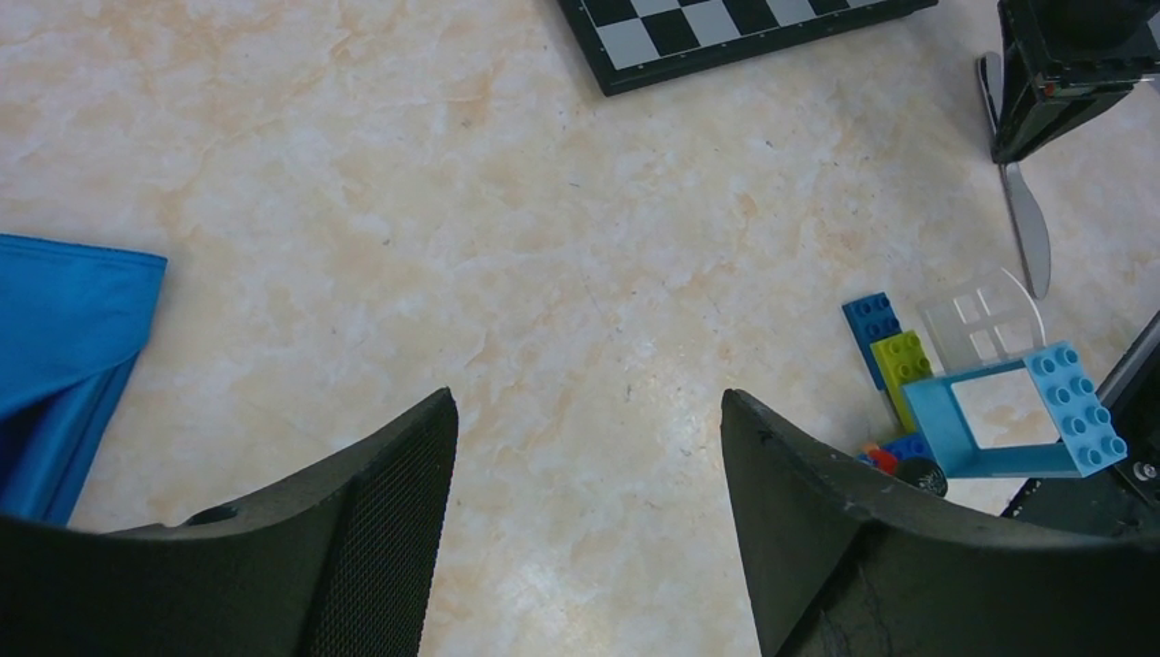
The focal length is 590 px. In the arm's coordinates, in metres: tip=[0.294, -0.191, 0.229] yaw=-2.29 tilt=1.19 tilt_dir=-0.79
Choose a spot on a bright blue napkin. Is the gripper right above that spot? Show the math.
Bright blue napkin: at (55, 341)
Where the gripper would land: (527, 472)
Offset right in the image ≈ -0.246 m
Offset up in the image ≈ 0.057 m
Image right, in the arm's axes = (cos(yaw), sin(yaw)) = (cos(-2.29), sin(-2.29)) = (-0.659, -0.752)
Image up, in the arm's axes = (-sin(yaw), cos(yaw)) = (0.752, -0.659)
Move = offset right × image right + offset up × image up = -0.246 × (-0.659, -0.752) + 0.057 × (0.752, -0.659) = (0.205, 0.147) m
Goal = tip + move = (0.294, -0.191) + (0.205, 0.147) = (0.499, -0.044) m
Length of the move = √(0.205² + 0.147²) = 0.252 m
Lined up (within 0.02 m)? 0.252 ≥ 0.02, so no
